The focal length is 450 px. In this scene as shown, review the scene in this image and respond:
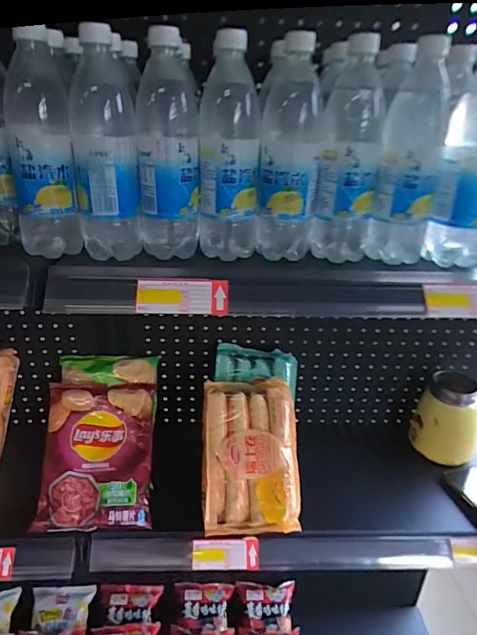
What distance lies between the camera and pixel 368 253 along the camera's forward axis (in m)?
0.54

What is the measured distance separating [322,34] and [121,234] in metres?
0.37

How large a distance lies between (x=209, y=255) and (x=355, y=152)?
19.6cm

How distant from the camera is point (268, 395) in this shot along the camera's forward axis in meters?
0.69

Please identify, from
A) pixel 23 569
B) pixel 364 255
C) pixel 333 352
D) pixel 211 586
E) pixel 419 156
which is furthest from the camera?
pixel 211 586

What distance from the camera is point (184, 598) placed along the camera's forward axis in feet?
3.36

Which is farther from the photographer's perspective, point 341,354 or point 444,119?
point 341,354

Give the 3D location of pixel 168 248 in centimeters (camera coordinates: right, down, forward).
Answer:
(-8.2, -8.0, 53.0)

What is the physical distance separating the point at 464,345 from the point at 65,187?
69.1 cm

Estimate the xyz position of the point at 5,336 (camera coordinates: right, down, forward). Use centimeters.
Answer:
(-38.6, 3.2, 74.9)

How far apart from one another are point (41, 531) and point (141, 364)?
27.6 centimetres

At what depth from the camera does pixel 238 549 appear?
638mm

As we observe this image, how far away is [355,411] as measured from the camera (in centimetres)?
85.6

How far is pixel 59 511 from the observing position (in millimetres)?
632

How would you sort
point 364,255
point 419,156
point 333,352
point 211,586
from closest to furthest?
point 419,156, point 364,255, point 333,352, point 211,586

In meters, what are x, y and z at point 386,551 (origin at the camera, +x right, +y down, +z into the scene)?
(0.214, 0.339, 0.655)

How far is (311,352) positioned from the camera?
31.49 inches

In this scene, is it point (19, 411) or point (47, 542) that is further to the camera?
point (19, 411)

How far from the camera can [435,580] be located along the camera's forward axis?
1.38 m

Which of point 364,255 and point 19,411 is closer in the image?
point 364,255

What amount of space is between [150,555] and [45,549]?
0.467 feet

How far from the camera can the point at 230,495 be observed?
0.64 meters

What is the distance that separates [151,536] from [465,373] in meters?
0.60
